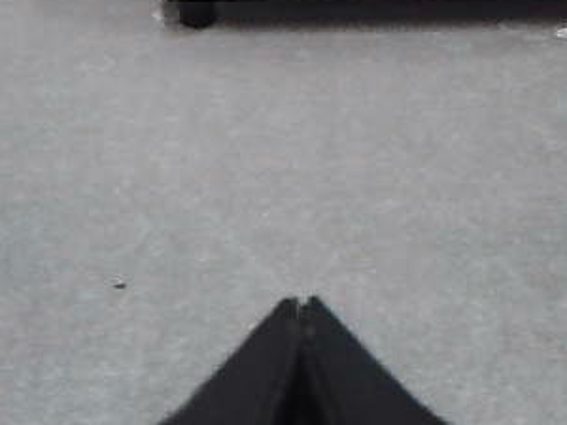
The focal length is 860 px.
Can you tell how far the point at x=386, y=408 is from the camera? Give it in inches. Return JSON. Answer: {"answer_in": 3.7}
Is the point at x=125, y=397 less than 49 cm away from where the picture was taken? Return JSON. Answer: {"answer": true}
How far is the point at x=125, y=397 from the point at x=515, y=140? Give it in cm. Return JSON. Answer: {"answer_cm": 18.9}
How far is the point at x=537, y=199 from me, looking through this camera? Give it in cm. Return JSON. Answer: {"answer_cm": 32.0}
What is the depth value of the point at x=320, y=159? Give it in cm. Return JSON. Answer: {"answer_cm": 33.9}
